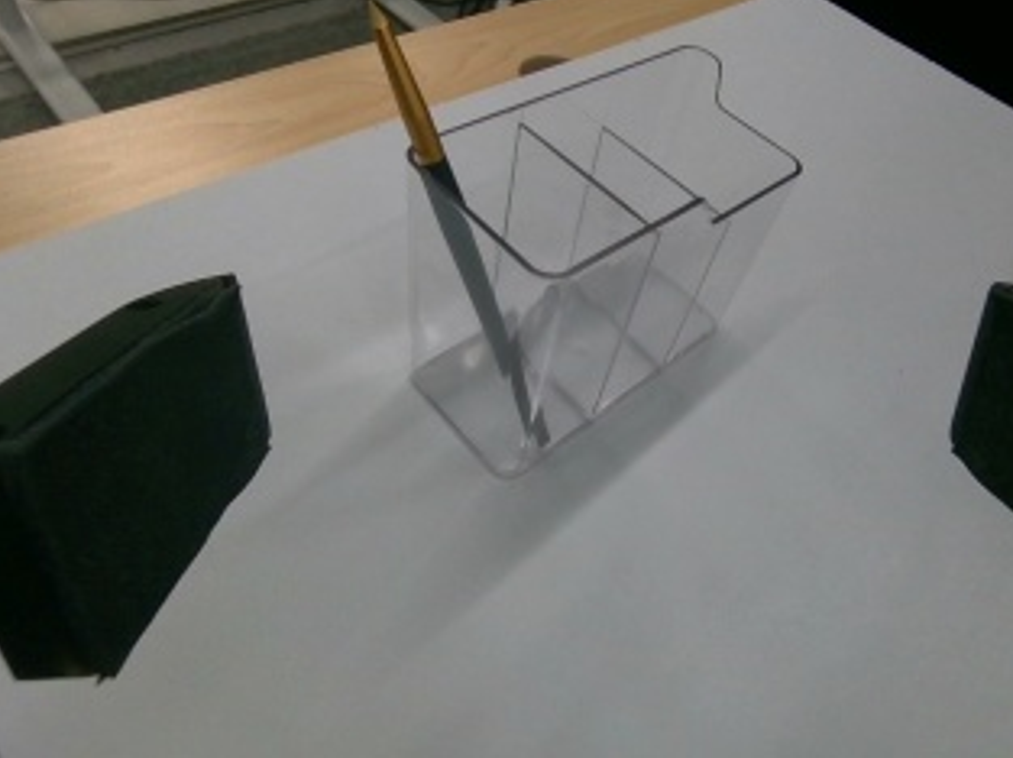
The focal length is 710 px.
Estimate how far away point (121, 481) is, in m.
0.063
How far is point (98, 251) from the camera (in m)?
0.278
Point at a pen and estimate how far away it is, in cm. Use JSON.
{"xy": [428, 150], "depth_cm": 18.6}
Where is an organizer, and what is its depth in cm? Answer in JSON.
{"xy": [648, 241], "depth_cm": 18.8}
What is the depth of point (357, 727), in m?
0.192
